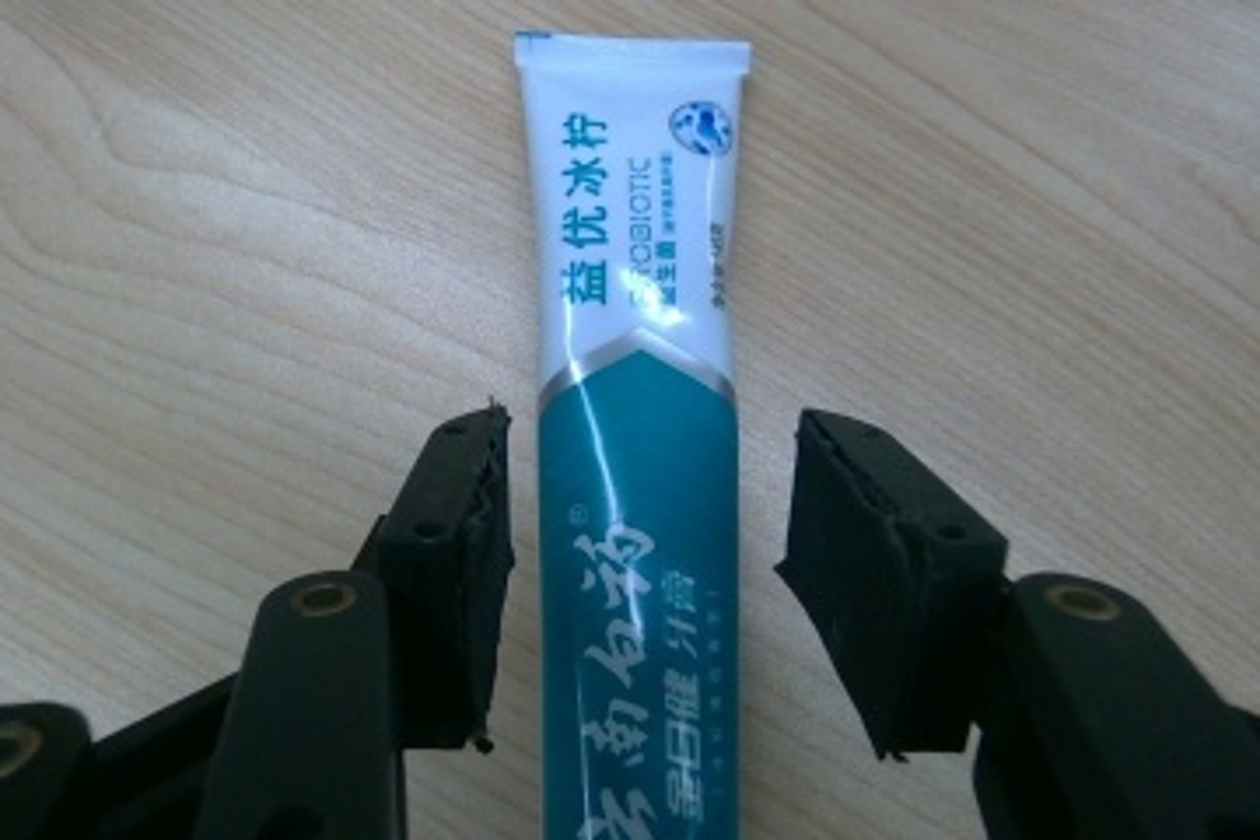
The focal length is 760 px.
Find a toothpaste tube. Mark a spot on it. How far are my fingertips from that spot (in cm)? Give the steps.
Where the fingertips would meet: at (646, 463), depth: about 11.2 cm
Toothpaste tube: at (631, 99), depth: about 14.2 cm
Ahead = object depth - fingertip depth = 14.2 - 11.2 = 3.0 cm
Right of the fingertips: about 0.0 cm
Down from the fingertips: about -6.6 cm
Straight-line distance = sqrt(ahead^2 + right^2 + down^2) = sqrt(3.0^2 + 0.0^2 + (-6.6)^2) = 7.2 cm
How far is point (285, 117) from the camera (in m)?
0.157
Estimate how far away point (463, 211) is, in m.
0.153
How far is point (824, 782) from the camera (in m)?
0.137
